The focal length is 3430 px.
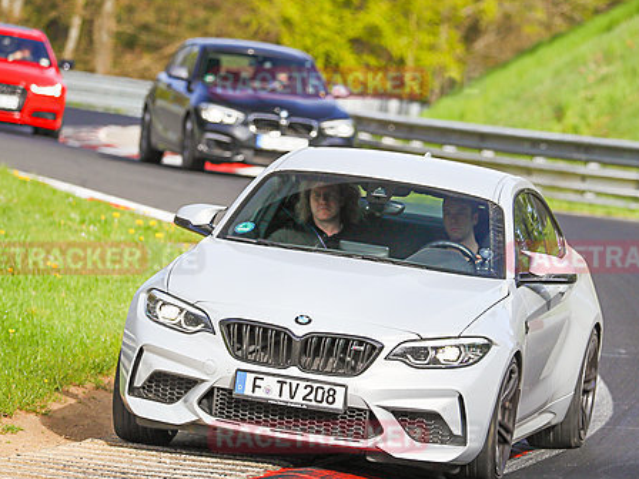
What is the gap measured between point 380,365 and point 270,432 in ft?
1.99

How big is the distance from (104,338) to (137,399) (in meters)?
6.13

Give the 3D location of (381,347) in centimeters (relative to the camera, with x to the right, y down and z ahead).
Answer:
(29, 50, 1592)

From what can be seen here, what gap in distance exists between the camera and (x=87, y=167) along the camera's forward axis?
46675mm

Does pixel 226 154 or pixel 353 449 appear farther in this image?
pixel 226 154

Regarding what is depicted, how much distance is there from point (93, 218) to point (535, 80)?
143 feet

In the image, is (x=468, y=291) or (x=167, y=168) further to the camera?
(x=167, y=168)

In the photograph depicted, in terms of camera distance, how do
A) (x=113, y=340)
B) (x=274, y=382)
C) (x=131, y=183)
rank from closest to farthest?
(x=274, y=382) → (x=113, y=340) → (x=131, y=183)

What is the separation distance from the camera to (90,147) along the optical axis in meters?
55.9

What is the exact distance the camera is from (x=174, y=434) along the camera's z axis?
1746cm

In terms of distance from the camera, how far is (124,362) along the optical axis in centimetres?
1674

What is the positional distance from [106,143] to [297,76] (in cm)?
1049

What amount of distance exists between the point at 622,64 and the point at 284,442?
2246 inches

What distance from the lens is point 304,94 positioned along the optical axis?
158 feet

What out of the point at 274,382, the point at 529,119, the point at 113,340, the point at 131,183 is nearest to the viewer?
the point at 274,382

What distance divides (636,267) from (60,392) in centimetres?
1911

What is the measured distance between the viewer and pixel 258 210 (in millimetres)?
18618

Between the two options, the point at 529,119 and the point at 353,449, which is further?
the point at 529,119

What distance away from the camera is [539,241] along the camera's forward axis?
1968 cm

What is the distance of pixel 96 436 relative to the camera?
18294 mm

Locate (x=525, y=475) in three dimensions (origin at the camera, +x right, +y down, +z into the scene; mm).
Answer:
(1061, 1215, 17647)

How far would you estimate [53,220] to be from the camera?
33218 millimetres

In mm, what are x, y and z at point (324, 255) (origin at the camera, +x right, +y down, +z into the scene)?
(26, 85, 17782)
